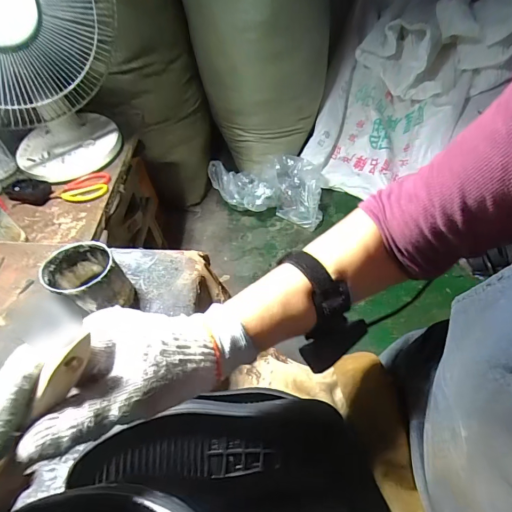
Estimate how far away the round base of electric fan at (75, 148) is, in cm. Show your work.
Endpoints: (18, 167), (119, 130)
Real size ~ 26.9 cm
Size in the image = sqrt((119 - 18)**2 + (167 - 130)**2) = 108 px
Focal length ~ 350 px
Distance from the camera = focal length * real size / size in the image = 350 * 26.9 / 108 = 87.2 cm
